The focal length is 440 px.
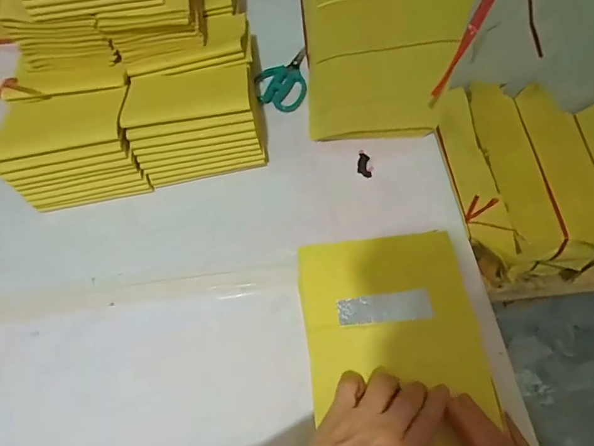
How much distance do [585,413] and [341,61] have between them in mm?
1417

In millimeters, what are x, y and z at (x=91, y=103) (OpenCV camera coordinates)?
(-288, -167, 619)

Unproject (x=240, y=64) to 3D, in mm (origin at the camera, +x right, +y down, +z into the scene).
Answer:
(-77, -218, 604)

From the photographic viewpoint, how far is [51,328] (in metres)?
0.532

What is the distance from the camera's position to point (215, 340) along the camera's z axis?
1.961 feet

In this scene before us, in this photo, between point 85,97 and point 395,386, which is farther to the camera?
point 85,97

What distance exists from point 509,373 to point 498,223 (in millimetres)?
658

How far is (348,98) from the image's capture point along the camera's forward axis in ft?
1.991

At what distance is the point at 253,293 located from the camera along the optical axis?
60.7 cm

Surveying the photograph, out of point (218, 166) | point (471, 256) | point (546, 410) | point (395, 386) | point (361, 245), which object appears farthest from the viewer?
point (546, 410)

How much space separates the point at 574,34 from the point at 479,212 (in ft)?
3.017

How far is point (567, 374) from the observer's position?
139.9 cm

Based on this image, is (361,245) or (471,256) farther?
(471,256)

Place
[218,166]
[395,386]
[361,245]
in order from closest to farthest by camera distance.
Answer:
[395,386] → [361,245] → [218,166]

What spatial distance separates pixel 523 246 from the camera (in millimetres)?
1066

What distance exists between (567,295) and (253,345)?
118.8cm

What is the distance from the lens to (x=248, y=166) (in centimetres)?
59.8

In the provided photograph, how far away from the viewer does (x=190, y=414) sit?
1.846 feet

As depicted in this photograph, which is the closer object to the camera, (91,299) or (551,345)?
(91,299)

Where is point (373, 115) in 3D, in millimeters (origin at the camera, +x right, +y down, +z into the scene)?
(108, -150, 616)

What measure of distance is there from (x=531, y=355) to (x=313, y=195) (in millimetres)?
1218

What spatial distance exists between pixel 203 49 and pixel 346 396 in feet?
1.597

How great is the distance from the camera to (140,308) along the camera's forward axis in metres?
0.582
